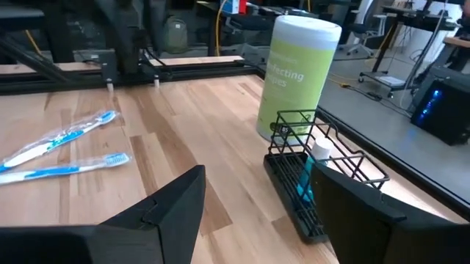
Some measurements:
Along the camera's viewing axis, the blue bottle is 28.5 cm out.
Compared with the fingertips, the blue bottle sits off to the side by 8.8 cm to the right.
